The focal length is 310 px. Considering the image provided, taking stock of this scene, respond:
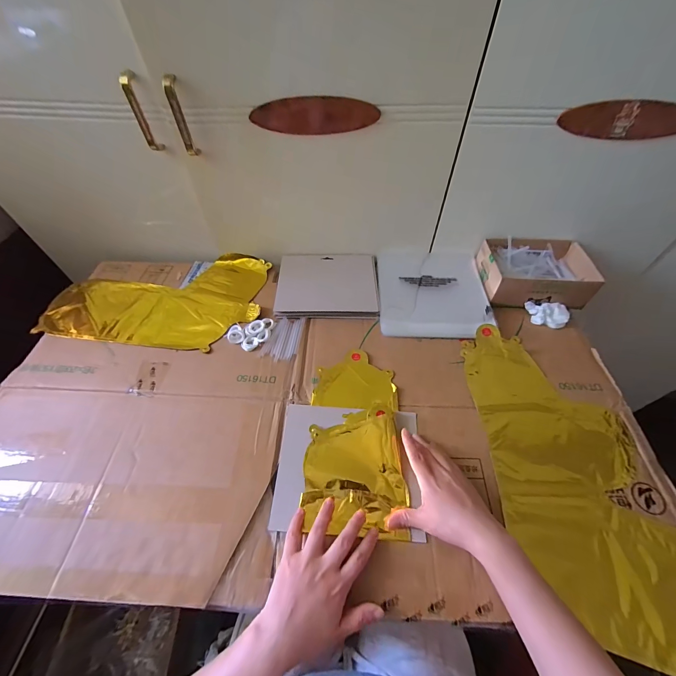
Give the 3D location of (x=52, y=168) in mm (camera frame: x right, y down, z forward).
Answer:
(-715, -424, 778)

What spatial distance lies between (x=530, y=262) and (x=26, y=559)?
90.7cm

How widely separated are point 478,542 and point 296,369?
0.331 meters

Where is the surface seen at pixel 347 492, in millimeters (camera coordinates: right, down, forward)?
(13, 201, 404)

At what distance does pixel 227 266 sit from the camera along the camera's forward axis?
670mm

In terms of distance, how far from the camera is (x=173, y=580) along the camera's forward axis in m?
0.351

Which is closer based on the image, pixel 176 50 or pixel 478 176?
pixel 176 50

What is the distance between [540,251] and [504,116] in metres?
0.263

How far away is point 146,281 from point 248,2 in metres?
0.519

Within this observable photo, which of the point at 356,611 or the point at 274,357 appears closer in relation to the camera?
the point at 356,611

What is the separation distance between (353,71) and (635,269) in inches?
28.64

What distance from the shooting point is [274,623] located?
0.982 ft

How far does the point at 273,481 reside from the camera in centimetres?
41.5

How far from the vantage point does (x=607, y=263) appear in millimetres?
667

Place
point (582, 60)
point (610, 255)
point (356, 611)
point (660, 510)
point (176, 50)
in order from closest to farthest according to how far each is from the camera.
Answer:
point (356, 611), point (660, 510), point (176, 50), point (582, 60), point (610, 255)

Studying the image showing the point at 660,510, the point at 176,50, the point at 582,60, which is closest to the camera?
the point at 660,510

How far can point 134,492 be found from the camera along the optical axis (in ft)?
1.318

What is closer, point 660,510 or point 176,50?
point 660,510

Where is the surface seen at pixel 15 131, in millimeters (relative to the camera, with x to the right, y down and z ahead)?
(-716, -458, 690)

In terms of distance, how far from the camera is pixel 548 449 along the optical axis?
43.6 centimetres

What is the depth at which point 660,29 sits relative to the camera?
1.407 ft

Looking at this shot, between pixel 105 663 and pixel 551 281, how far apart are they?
1.214 m

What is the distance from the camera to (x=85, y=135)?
2.697ft
